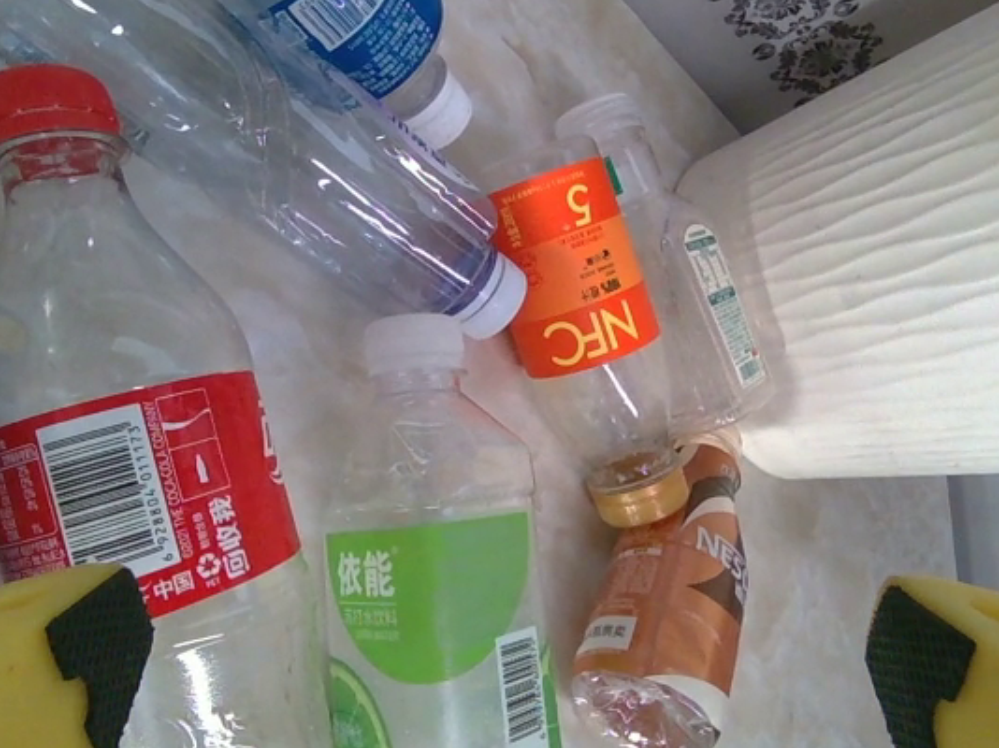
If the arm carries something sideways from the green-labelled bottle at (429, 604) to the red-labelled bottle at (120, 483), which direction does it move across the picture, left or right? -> Left
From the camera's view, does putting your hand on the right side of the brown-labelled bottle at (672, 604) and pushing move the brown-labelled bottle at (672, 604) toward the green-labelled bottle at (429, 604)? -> Yes
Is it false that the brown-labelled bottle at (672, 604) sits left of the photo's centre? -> Yes
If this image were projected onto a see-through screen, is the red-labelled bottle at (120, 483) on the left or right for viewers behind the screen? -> Right
